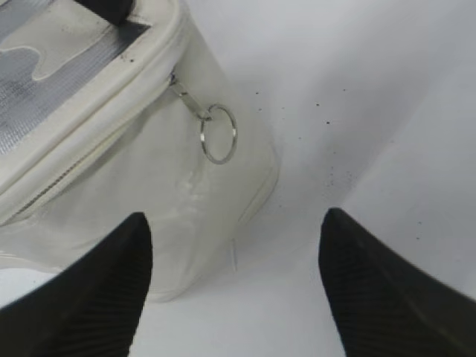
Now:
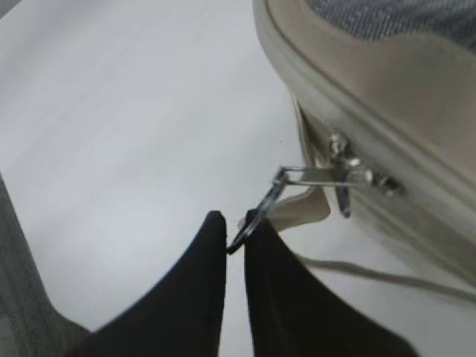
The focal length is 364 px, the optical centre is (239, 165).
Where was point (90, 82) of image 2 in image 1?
out of view
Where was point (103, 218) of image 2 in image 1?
out of view
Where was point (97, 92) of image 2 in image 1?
out of view
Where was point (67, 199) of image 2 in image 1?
out of view
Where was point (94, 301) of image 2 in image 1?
out of view
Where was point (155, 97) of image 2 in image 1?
out of view
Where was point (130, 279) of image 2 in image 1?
out of view
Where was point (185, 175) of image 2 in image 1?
out of view
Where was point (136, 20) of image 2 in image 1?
out of view
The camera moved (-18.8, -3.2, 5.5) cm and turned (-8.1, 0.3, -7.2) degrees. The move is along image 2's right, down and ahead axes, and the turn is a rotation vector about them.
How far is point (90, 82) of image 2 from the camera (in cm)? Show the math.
Same point in image 1: out of view, so can't triangulate
Depth by eye ≈ 32.2 cm
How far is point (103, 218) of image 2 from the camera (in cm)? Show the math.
Same point in image 1: out of view, so can't triangulate
Depth by eye ≈ 27.2 cm
